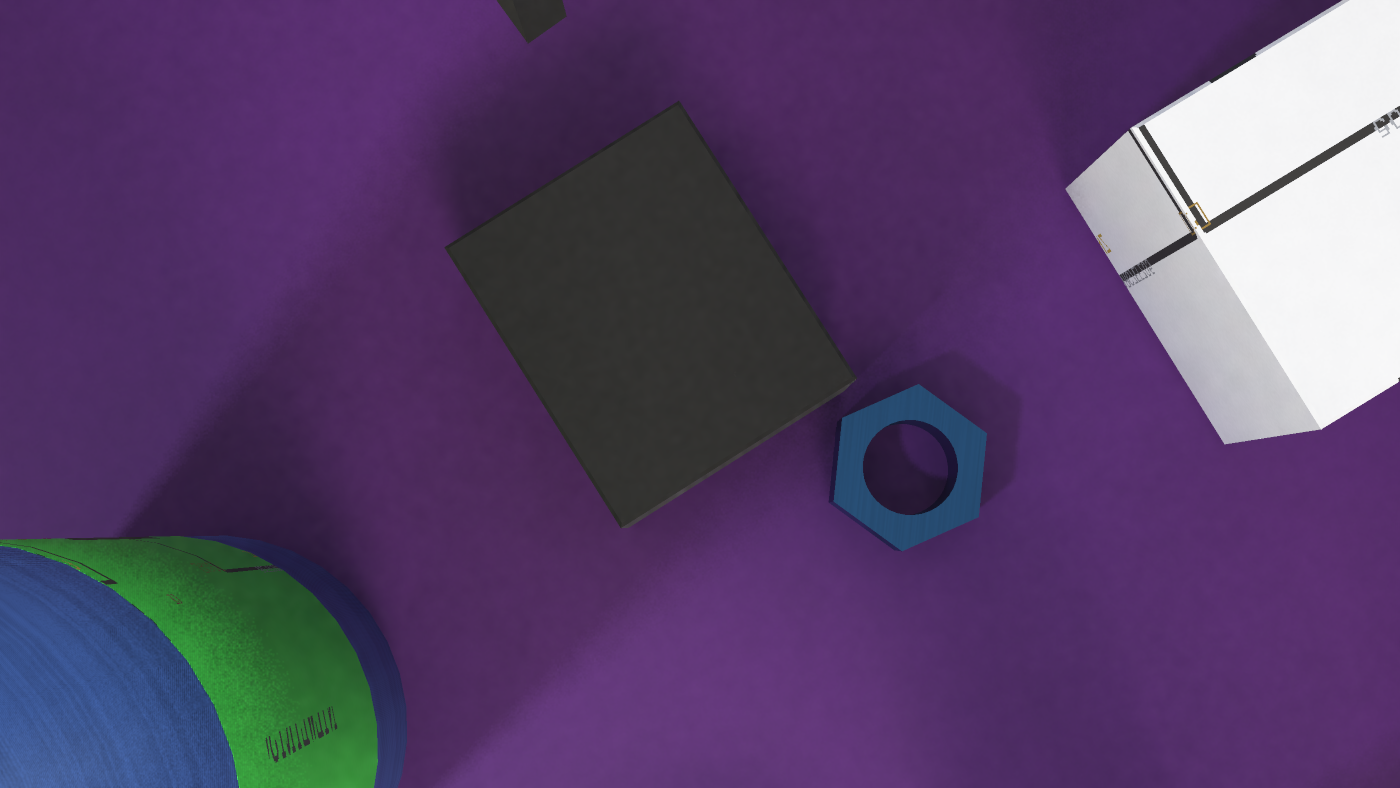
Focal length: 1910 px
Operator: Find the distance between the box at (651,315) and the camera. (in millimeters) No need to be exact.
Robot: 398
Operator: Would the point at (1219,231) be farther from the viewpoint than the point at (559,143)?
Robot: no
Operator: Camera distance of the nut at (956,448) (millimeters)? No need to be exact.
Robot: 421
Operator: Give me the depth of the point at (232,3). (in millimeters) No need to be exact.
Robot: 445
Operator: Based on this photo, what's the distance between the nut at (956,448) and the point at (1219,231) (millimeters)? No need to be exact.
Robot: 80
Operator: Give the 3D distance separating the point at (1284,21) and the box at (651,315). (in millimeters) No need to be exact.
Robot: 168
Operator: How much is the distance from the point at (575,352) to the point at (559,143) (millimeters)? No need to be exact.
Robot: 67
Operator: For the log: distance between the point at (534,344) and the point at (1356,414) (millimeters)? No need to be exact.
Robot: 190
